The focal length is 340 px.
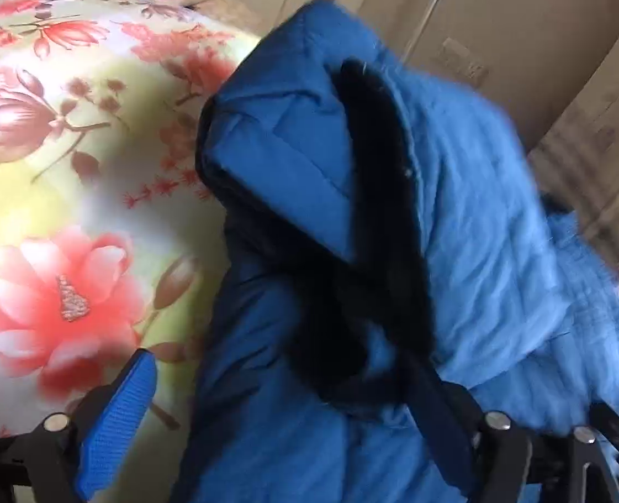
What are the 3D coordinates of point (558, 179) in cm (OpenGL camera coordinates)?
(66.3, 19.1, -71.2)

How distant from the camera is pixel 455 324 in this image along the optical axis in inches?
4.23

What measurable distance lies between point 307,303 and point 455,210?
6.4 centimetres

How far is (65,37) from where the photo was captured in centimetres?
15.7

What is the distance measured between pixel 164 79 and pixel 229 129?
0.507 feet

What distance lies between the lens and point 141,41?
0.668 ft

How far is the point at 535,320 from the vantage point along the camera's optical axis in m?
0.123

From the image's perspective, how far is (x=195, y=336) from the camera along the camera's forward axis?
0.428ft

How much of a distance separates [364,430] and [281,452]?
0.035m

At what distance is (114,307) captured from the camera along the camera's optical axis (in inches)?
4.83

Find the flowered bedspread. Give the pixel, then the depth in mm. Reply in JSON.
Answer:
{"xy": [20, 185], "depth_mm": 111}

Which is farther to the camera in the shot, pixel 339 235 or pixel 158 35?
pixel 158 35

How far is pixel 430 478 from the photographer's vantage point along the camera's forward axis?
4.26 inches

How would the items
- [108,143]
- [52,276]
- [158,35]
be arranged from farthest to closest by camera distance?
[158,35] → [108,143] → [52,276]

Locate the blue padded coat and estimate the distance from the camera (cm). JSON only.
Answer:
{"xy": [471, 240], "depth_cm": 11.4}

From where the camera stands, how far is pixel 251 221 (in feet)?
0.405

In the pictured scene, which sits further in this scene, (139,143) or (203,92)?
(203,92)

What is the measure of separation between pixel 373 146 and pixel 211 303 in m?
0.092

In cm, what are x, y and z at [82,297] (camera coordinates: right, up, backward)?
(-9.4, -1.9, -11.8)
